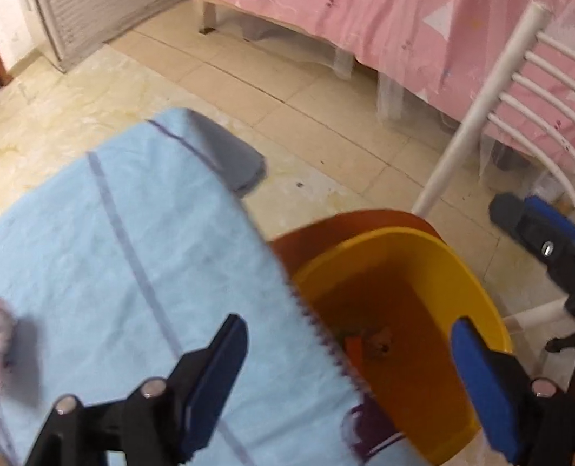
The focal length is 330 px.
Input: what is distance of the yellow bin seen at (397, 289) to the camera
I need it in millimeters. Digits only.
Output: 410
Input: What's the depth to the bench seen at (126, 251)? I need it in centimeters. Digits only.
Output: 20
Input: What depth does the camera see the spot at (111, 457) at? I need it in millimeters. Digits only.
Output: 140
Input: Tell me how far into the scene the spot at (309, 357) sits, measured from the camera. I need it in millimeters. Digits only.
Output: 170
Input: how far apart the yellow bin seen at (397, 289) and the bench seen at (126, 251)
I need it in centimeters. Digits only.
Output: 33
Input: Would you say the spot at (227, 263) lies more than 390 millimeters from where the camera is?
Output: no
